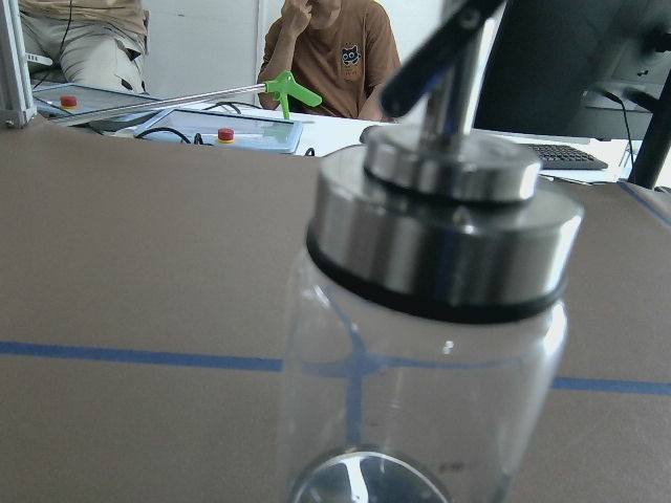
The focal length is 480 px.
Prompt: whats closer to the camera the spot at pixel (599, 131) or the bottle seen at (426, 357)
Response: The bottle seen at (426, 357)

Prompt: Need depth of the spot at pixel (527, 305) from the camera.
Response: 11.1 cm

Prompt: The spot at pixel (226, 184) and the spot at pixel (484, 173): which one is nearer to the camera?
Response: The spot at pixel (484, 173)

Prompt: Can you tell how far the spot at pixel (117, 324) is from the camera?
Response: 29.9 cm

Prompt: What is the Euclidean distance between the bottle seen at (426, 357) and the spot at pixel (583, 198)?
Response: 56.9 cm

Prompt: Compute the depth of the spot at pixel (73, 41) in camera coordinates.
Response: 142.6 cm

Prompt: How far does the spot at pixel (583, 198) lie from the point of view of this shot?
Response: 61.8 cm

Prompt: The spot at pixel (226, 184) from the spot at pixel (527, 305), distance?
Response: 44.4 cm

